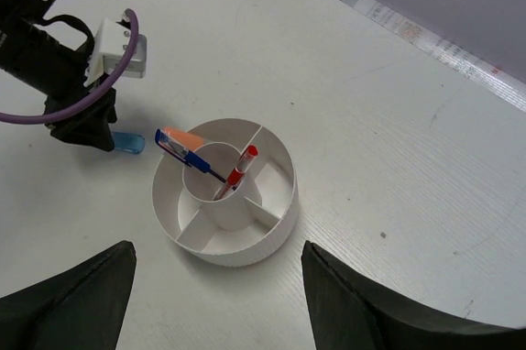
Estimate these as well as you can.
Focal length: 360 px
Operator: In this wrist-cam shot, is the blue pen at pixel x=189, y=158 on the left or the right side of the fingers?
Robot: Left.
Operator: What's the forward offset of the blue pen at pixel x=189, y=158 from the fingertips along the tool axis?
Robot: Still 16.9 cm.
